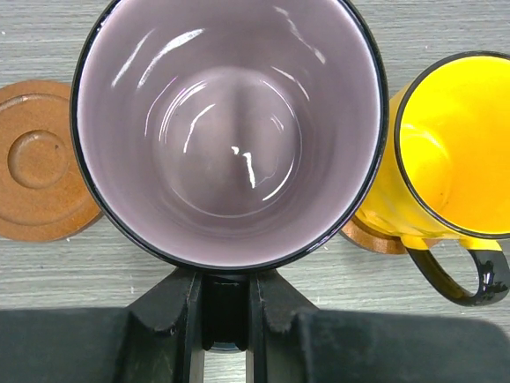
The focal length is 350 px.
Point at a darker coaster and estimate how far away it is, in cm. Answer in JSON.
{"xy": [18, 178], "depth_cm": 23.1}
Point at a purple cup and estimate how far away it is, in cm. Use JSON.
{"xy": [229, 118], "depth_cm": 13.6}
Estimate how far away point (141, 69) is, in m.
0.114
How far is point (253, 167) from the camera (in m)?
0.138
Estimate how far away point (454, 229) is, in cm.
15.3
